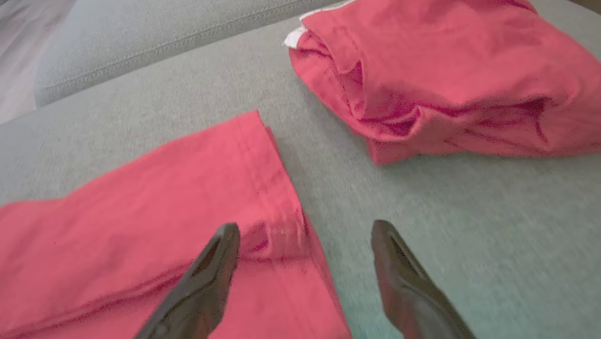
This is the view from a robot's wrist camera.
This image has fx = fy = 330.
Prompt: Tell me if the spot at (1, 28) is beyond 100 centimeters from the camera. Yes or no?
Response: Yes.

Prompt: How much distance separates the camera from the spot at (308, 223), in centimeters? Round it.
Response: ~16 centimeters.

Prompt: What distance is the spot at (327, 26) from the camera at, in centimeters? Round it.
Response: ~20 centimeters.

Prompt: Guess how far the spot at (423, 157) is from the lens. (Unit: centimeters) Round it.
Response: ~18 centimeters.

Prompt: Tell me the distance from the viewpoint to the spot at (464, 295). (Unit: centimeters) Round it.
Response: ~13 centimeters.

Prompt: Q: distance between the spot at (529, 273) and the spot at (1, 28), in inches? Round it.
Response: ~127 inches.

